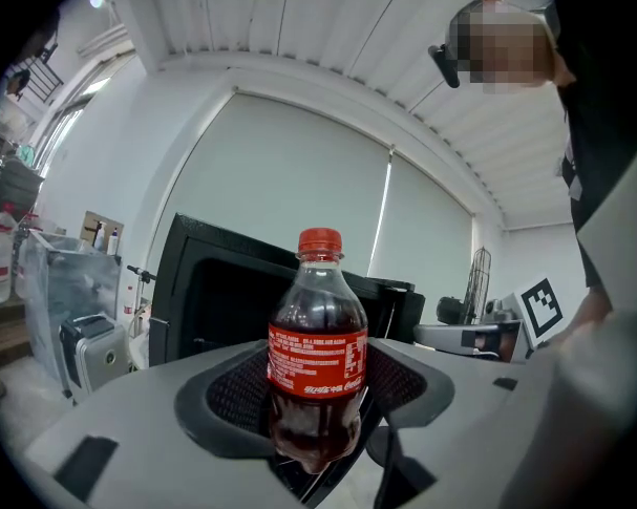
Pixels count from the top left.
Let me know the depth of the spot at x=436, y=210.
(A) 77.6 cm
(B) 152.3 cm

B

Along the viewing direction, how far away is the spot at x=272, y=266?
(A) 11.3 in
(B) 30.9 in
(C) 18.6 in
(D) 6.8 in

D

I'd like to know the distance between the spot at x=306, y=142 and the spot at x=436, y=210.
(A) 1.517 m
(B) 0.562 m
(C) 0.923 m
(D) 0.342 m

A

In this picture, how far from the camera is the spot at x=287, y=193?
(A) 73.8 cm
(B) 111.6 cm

B

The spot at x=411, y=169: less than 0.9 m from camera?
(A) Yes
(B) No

B

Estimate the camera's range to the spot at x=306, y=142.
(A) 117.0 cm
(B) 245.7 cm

A

